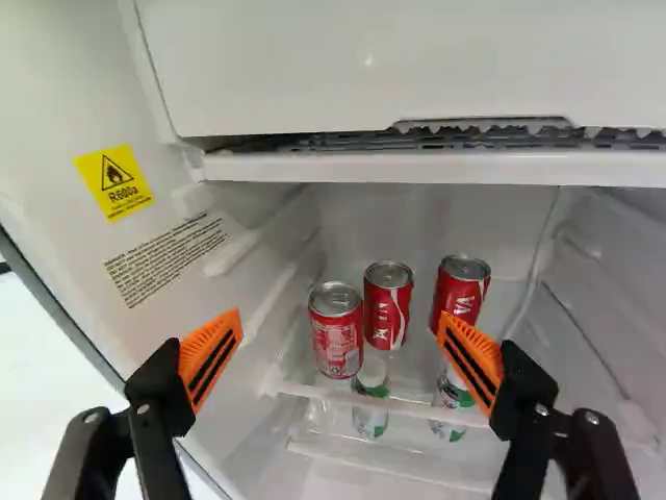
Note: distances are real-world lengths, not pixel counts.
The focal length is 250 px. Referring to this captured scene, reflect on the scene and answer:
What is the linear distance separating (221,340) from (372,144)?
148mm

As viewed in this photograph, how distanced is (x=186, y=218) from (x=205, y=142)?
54 mm

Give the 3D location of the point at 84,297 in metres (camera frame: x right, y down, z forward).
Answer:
(-0.127, 0.018, 0.118)

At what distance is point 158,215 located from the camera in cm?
15.1

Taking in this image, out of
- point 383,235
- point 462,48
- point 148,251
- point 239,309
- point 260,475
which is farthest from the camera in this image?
point 383,235

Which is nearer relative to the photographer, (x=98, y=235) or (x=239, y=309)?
(x=98, y=235)

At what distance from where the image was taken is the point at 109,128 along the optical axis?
0.12m

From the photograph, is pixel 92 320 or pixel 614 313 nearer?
pixel 92 320

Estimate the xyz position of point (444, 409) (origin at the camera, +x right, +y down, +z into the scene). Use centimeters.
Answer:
(10.6, 15.6, 25.9)

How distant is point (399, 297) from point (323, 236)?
23.2 cm

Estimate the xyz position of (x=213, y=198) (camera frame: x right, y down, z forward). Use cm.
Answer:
(-10.2, -4.9, 19.3)

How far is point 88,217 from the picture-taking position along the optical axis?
0.380 ft

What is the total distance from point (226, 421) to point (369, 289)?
0.19 m

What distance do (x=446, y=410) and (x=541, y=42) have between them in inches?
11.61

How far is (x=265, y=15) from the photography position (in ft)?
0.35

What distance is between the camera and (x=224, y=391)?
225 millimetres

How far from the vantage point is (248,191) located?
235mm

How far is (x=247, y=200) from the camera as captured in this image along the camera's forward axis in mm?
235

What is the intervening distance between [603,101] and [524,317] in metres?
0.44

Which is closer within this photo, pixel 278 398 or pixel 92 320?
pixel 92 320

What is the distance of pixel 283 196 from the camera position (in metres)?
0.31

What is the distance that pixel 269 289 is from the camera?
11.27 inches

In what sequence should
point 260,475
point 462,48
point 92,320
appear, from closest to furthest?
point 462,48
point 92,320
point 260,475
